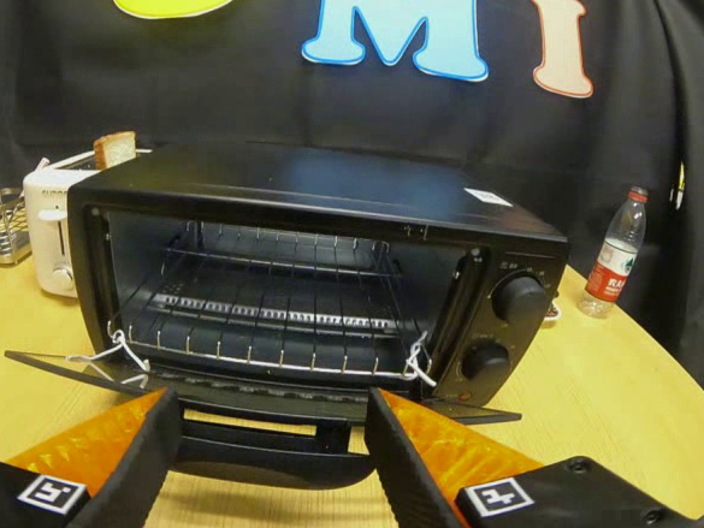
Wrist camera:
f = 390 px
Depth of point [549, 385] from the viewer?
Approximately 34.7 cm.
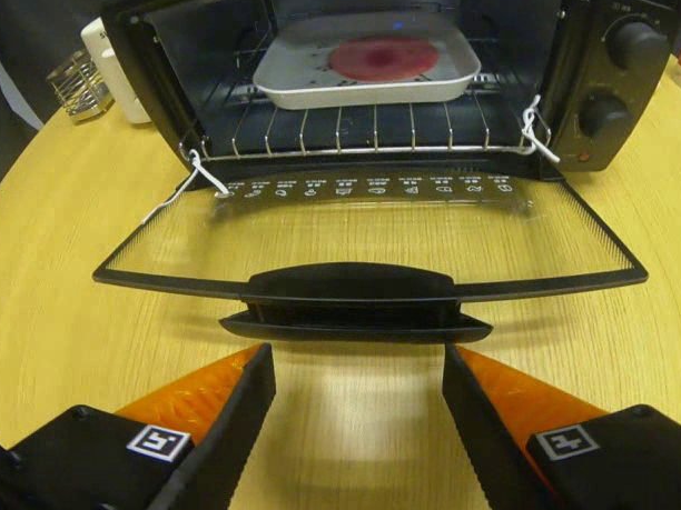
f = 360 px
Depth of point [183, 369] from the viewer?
Approximately 20.3 cm.
